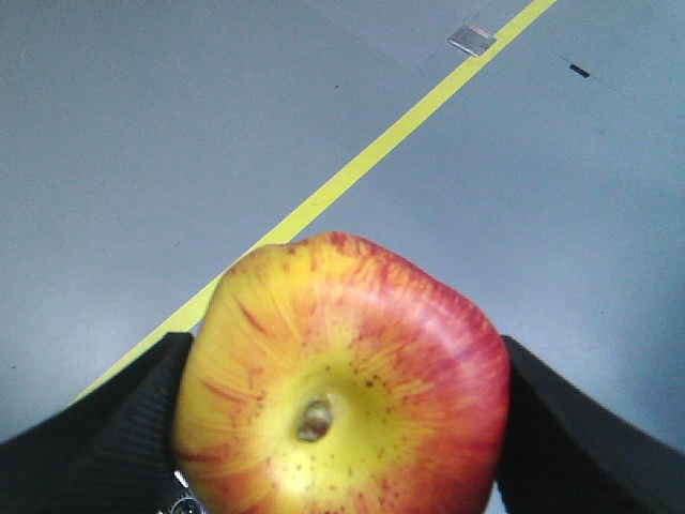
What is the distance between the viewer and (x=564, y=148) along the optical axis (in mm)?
1456

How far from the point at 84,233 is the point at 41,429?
1297 millimetres

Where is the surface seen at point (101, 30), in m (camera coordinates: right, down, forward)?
(-0.727, -0.610, 1.591)

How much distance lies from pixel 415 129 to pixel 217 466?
56.62 inches

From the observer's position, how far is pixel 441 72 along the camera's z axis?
1588 mm

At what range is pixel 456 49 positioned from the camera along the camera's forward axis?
1.646 meters

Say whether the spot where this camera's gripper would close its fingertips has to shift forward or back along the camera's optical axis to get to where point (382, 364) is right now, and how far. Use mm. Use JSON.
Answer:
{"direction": "back", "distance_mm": 25}

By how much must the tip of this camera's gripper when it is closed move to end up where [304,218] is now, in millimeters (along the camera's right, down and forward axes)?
(-97, -69, 1186)

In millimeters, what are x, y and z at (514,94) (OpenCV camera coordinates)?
(501, -410, 1555)

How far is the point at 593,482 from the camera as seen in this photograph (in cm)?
7.3

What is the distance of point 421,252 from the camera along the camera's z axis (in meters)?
1.270

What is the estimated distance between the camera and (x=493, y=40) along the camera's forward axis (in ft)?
5.497

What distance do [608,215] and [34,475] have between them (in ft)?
4.823

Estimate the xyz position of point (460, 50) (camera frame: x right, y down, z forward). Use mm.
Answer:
(363, -570, 1645)

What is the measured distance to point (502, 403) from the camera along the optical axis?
4.01 inches

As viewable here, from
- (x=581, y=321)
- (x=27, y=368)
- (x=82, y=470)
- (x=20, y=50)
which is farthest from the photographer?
(x=20, y=50)

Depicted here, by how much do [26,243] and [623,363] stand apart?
1.364 meters

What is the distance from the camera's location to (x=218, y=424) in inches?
3.65

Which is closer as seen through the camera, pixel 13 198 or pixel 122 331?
pixel 122 331

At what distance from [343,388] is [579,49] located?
1.841m

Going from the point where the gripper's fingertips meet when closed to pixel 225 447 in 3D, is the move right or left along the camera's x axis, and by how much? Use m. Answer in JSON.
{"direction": "left", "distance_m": 0.021}

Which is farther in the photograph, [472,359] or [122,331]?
[122,331]

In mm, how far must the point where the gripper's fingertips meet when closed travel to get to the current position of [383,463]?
29

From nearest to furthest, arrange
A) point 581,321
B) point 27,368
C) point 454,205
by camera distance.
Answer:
1. point 27,368
2. point 581,321
3. point 454,205

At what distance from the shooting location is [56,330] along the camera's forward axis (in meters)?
1.119

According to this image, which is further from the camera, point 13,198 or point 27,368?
point 13,198

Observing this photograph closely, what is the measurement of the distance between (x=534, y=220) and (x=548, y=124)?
0.337m
